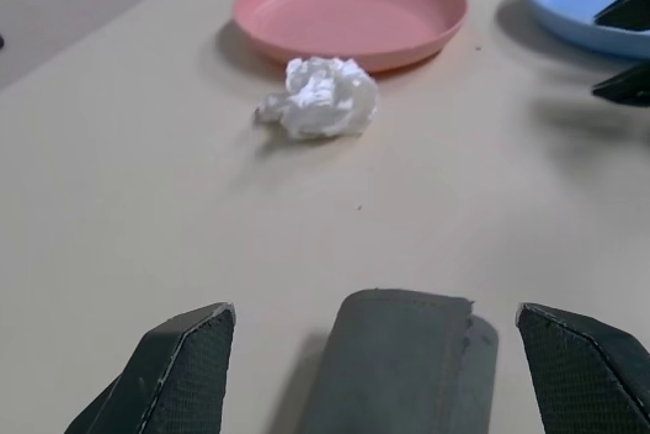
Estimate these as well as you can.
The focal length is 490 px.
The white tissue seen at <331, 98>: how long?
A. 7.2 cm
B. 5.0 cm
A
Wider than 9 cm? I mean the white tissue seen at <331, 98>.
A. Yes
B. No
B
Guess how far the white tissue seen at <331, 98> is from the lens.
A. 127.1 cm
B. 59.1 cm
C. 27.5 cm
C
